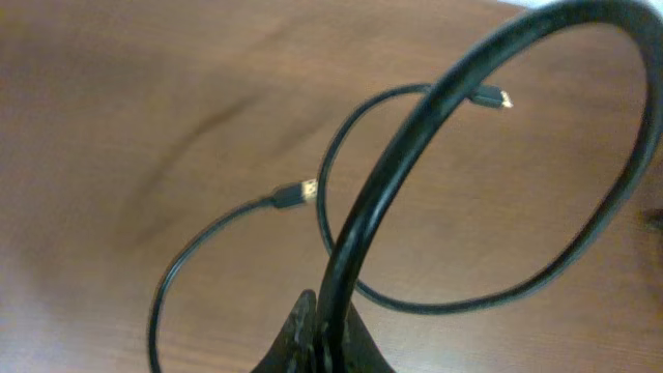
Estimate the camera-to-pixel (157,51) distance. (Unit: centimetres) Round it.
approximately 32 cm
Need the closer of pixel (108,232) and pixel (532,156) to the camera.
pixel (108,232)
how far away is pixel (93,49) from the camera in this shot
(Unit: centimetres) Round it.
approximately 31 cm
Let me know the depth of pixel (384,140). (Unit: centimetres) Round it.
approximately 33 cm
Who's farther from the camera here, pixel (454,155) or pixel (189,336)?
pixel (454,155)
